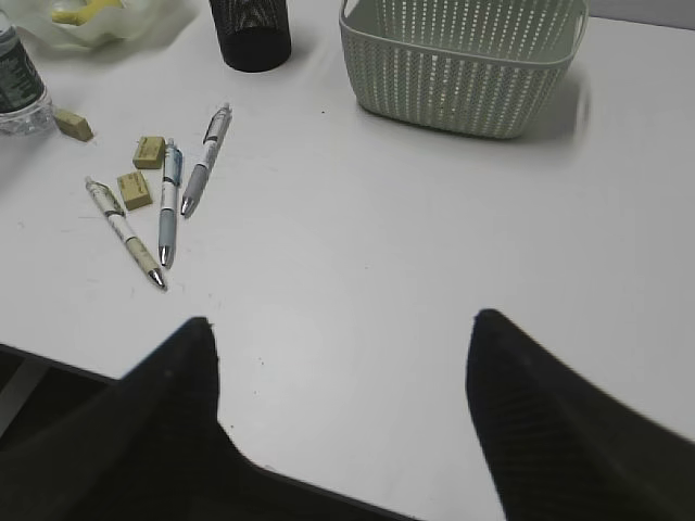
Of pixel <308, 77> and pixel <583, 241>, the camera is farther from pixel <308, 77>.
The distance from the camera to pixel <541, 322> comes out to 37.7cm.
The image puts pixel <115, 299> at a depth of 39.8cm.
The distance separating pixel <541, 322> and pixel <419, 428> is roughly 11.7cm.
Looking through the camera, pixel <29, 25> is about 54.8cm away.
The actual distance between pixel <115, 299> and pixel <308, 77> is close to 30.2cm.
